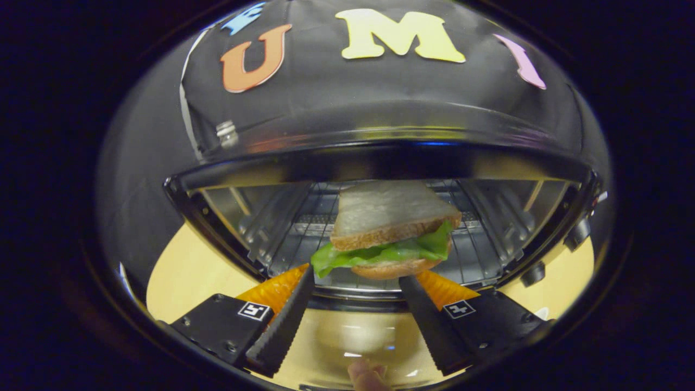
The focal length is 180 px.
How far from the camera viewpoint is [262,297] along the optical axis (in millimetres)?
86

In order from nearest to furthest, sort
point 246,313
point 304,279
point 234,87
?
1. point 246,313
2. point 304,279
3. point 234,87

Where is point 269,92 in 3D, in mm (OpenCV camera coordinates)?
(-204, -311, 331)

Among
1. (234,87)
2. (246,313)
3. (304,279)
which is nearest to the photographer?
(246,313)

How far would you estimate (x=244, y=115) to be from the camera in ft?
1.169

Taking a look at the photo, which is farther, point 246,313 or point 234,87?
point 234,87

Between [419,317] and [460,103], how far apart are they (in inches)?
21.91

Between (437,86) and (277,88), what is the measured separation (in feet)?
1.408

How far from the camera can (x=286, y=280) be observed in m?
0.117

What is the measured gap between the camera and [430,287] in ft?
0.329

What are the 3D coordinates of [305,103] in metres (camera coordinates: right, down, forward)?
(-0.107, -0.269, 0.362)

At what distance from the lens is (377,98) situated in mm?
368

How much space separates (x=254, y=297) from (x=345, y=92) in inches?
18.07

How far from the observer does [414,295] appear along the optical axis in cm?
10.2

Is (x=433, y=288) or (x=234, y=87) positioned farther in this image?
(x=234, y=87)

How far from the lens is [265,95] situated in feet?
1.098

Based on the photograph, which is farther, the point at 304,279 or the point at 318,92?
the point at 318,92

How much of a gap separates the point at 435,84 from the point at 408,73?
87 millimetres

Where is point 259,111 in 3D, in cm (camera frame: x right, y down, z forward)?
(-23.4, -26.3, 35.7)

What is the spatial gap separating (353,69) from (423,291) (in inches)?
19.20

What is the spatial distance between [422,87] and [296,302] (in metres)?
0.550

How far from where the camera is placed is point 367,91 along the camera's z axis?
353 mm

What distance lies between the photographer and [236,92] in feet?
1.011
